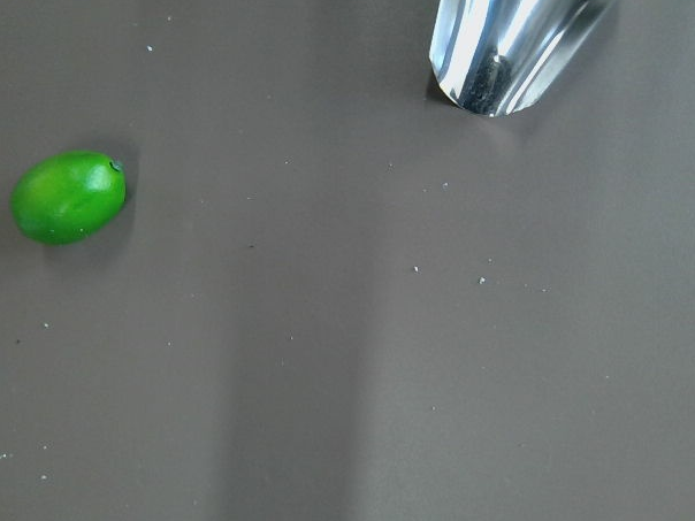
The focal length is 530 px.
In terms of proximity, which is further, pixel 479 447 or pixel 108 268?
pixel 108 268

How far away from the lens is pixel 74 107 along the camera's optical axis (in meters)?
0.360

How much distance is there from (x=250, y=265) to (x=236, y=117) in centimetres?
9.6

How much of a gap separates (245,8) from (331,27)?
58 millimetres

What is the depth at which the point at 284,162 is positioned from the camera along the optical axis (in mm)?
341

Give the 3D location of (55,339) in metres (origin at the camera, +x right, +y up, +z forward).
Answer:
(-0.200, -0.055, 0.365)

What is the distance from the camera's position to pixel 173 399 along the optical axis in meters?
0.355

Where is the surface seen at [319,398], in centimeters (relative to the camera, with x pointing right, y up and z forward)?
(-1.8, -8.9, 34.1)

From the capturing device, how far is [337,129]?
13.22 inches

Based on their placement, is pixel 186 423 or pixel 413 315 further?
pixel 186 423

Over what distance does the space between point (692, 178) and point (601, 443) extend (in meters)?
0.165

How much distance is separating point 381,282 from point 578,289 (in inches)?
4.65

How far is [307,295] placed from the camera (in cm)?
34.1

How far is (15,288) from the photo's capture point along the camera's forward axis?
1.210 feet

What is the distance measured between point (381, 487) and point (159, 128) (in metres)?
0.274

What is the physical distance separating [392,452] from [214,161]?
21.9 centimetres

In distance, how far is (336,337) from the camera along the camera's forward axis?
1.112 feet

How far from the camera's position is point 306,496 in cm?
34.4

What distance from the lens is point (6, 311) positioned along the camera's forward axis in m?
0.370

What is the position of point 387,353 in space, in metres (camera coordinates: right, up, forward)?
(0.025, -0.059, 0.335)

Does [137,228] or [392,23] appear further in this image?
[137,228]
